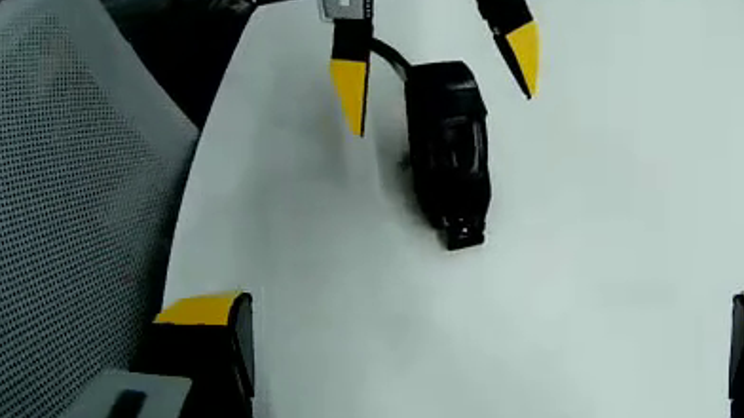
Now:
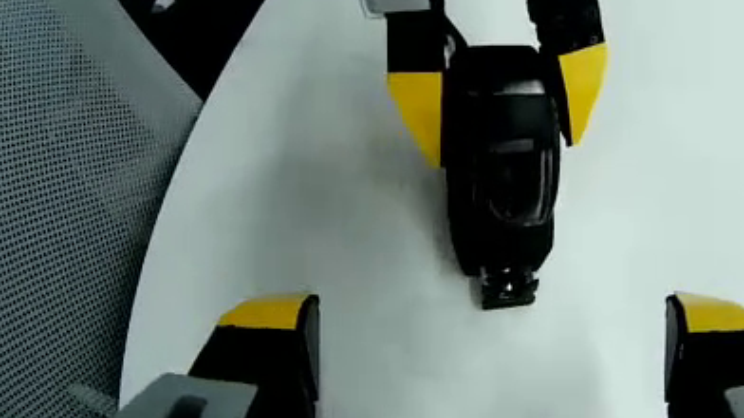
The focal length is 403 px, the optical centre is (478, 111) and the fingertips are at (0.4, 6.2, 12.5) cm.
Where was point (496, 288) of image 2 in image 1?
[456, 231]
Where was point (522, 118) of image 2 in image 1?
[461, 103]
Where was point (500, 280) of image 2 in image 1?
[457, 225]
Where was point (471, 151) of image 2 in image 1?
[429, 127]
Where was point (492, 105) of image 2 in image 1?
[437, 98]
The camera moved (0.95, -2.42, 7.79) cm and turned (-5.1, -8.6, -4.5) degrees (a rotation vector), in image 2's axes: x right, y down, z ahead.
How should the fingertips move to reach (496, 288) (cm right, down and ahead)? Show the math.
Match in image 1: (456, 231)
Lens distortion: small
With the camera's turn undone = (456, 231) rotated by (5.1, 8.6, 4.5) degrees = (509, 193)
Disparity in y = 193 - 288 = -95 px
Pixels from centre = 193 - 111 = 82 px
Depth = (focal length × move down - pixels from centre × move ahead) / disparity = (403 × (-2.42) - 82 × 7.79) / (-95) = (-975.26 - 638.78) / (-95) = -1614.04 / (-95) = 17.0 cm
Right of the camera ≈ 0.8 cm
Down from the camera ≈ 7.9 cm
Offset = (right, down, depth) - fingertips = (0.8, 7.9, 17.0) - (0.4, 6.2, 12.5) = (0.4, 1.7, 4.5) cm
Between the fingers? no
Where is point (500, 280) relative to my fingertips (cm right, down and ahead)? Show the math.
Match in image 1: (457, 225)
Lens distortion: small
With the camera's turn undone = (457, 225) rotated by (5.1, 8.6, 4.5) degrees = (510, 188)
Disparity in y = 188 - 280 = -92 px
Pixels from centre = 188 - 111 = 77 px
Depth = (focal length × move down - pixels from centre × move ahead) / disparity = (403 × (-2.42) - 77 × 7.79) / (-92) = (-975.26 - 599.83) / (-92) = -1575.09 / (-92) = 17.1 cm
Right of the camera ≈ 1.0 cm
Down from the camera ≈ 7.7 cm
Offset = (right, down, depth) - fingertips = (1.0, 7.7, 17.1) - (0.4, 6.2, 12.5) = (0.6, 1.5, 4.6) cm
Between the fingers? no
